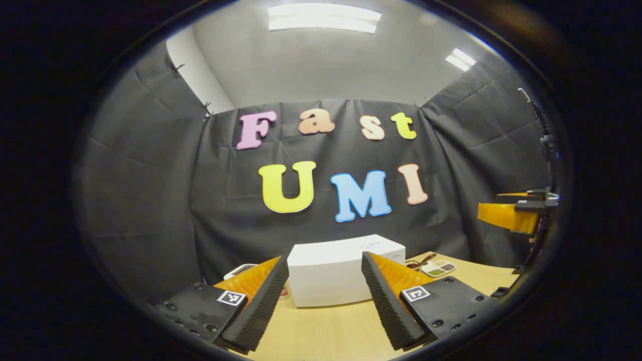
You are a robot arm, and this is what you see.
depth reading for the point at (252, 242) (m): 0.81
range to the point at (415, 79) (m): 1.80
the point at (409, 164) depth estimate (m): 1.03
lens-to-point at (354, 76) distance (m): 2.00
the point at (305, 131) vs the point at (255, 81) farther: point at (255, 81)
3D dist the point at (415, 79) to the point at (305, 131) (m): 2.41
